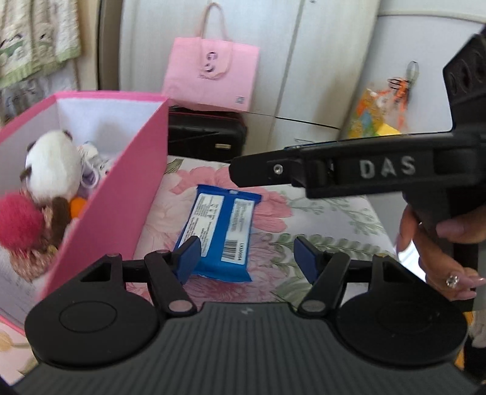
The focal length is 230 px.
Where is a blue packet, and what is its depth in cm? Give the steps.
Position in the image: (219, 231)
Edge pixels: (184, 228), (249, 239)
Size in pixels = √((249 - 184)² + (239 - 228)²) = 66 px
Real size ≈ 6.7 cm
Depth = focal length × real size / size in pixels = 230 × 6.7 / 66 = 23.3 cm
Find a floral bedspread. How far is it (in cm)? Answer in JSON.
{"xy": [319, 219], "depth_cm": 29.8}
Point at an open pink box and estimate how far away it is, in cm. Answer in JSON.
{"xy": [121, 188], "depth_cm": 15.5}
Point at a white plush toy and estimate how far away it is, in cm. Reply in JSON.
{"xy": [52, 167], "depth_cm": 15.0}
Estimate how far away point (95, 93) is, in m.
0.24
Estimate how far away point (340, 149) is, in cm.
7.2
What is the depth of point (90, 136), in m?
0.28
